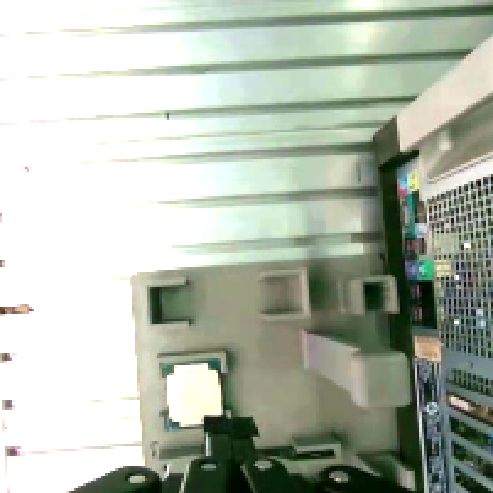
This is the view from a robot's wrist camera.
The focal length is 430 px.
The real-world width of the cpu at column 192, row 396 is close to 44 millimetres.
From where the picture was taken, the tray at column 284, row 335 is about 366 millimetres away.
